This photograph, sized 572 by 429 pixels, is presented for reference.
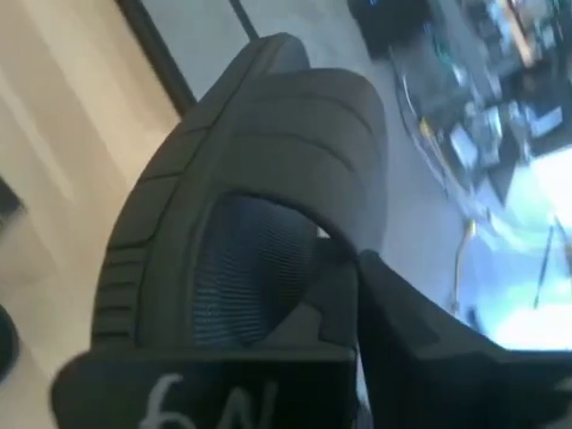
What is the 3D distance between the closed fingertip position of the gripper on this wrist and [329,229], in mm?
16

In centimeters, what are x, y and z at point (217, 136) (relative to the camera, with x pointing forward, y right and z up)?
(12.3, -2.1, 2.4)

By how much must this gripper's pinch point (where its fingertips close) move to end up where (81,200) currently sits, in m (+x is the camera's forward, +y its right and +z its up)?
(0.269, -0.210, 0.031)

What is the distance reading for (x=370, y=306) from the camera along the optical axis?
83mm

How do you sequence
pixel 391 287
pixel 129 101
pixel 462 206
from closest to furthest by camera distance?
pixel 391 287 → pixel 129 101 → pixel 462 206

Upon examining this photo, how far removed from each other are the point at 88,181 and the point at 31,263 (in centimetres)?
9.0

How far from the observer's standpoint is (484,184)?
303.4cm

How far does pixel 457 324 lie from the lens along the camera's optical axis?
0.068 meters

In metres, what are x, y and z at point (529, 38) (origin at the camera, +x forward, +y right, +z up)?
(2.352, 1.570, 1.133)

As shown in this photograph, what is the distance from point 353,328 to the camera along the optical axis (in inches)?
2.74

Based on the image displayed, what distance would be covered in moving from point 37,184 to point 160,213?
312 mm

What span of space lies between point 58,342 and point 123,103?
0.813ft

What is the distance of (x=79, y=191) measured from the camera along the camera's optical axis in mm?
379

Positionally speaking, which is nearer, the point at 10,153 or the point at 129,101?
the point at 10,153

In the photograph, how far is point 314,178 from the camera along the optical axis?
0.115 m

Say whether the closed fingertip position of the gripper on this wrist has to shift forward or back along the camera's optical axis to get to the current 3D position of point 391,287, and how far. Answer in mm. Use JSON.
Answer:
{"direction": "back", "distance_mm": 23}

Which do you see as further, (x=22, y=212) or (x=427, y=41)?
(x=427, y=41)

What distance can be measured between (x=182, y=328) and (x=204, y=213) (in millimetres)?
30

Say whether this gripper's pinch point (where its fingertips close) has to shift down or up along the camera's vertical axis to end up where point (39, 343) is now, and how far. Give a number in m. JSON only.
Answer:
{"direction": "down", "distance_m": 0.087}

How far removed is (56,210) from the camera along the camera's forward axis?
36.2 cm

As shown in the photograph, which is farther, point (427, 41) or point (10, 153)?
point (427, 41)

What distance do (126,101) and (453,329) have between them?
1.463 feet

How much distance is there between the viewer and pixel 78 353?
13.98 inches

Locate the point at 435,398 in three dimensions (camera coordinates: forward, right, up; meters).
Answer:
(0.052, 0.021, -0.026)

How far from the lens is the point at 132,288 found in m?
0.100

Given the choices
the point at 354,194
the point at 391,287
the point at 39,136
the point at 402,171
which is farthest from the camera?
the point at 402,171

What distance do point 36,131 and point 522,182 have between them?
3488 mm
